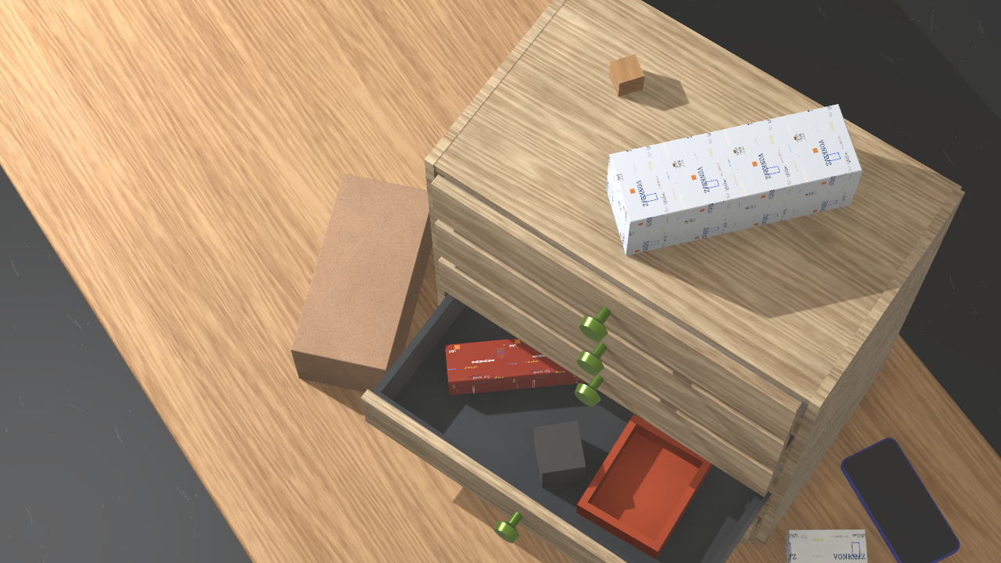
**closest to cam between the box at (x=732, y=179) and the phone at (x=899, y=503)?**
box

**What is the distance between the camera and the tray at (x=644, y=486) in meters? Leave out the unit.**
2.01

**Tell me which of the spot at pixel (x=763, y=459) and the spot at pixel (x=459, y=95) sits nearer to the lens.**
spot at pixel (x=763, y=459)

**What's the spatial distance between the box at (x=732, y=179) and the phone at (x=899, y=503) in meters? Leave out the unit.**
0.57

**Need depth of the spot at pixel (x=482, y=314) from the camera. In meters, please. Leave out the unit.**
2.01

